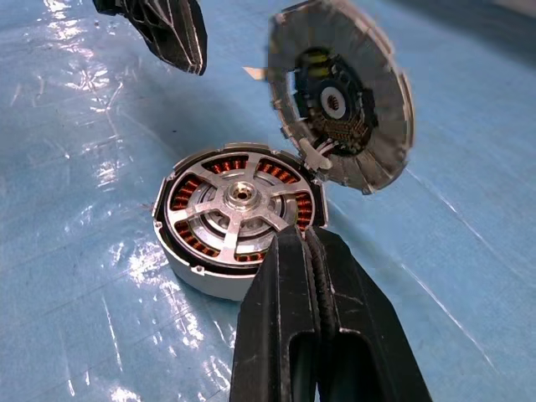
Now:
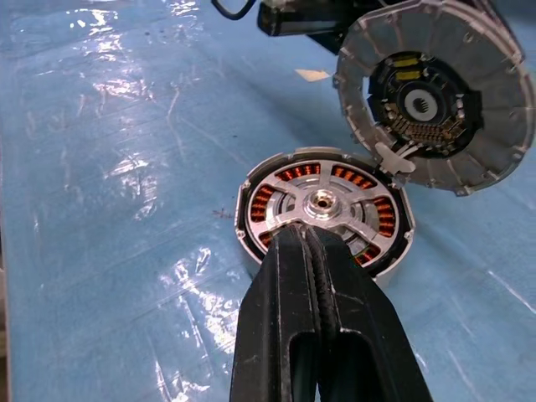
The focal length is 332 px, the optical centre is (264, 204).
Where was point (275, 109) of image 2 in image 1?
[218, 105]
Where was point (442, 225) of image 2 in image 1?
[365, 221]
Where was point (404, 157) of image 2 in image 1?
[322, 154]
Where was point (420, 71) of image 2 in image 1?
[328, 68]
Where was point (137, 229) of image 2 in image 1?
[61, 221]
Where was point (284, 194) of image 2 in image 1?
[209, 186]
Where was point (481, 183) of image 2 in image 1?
[380, 182]
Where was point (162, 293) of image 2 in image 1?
[80, 286]
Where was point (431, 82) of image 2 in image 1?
[339, 80]
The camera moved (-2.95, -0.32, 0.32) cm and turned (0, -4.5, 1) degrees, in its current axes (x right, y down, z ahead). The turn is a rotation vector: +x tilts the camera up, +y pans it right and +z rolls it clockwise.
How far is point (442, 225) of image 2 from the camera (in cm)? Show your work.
Match in image 1: (365, 221)
Lens distortion: small
Without the rotation = (365, 221) rotated by (0, 4.5, -1) degrees = (395, 219)
Parallax in x = 395 - 442 = -47 px
Pixels from centre = 395 - 264 = 131 px
Depth = (focal length × move right - pixels from centre × move ahead) / parallax = (332 × (-2.95) - 131 × 0.32) / (-47) = (-979.4 - 41.92) / (-47) = -1021.32 / (-47) = 21.7 cm
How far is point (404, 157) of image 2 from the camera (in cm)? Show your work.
Match in image 1: (322, 154)
Lens distortion: small
Without the rotation = (322, 154) rotated by (0, 4.5, -1) degrees = (348, 152)
Parallax in x = 348 - 404 = -56 px
Pixels from centre = 348 - 264 = 84 px
Depth = (focal length × move right - pixels from centre × move ahead) / parallax = (332 × (-2.95) - 84 × 0.32) / (-56) = (-979.4 - 26.88) / (-56) = -1006.28 / (-56) = 18.0 cm
